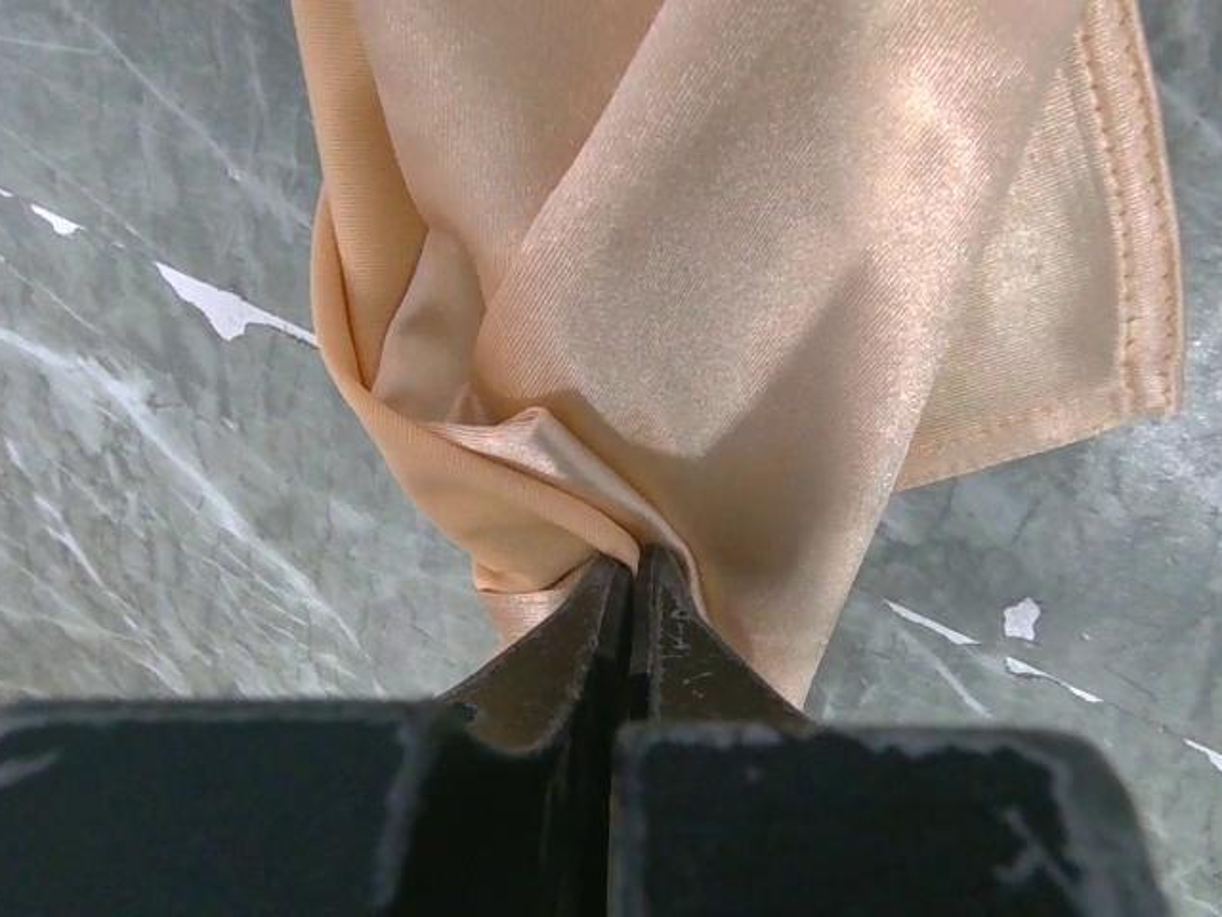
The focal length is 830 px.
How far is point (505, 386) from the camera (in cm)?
13.0
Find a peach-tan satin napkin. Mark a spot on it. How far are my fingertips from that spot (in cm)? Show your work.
Where the fingertips would meet: pixel (639, 560), depth ≈ 14.9 cm
Peach-tan satin napkin: pixel (745, 243), depth ≈ 11.6 cm
Ahead = object depth − fingertip depth = 11.6 − 14.9 = -3.3 cm
Right of the fingertips ≈ 1.6 cm
Down from the fingertips ≈ -4.8 cm
Total distance = √(ahead² + right² + down²) = √((-3.3)² + 1.6² + (-4.8)²) = 6.0 cm
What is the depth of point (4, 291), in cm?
17.6
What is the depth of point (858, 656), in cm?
15.7
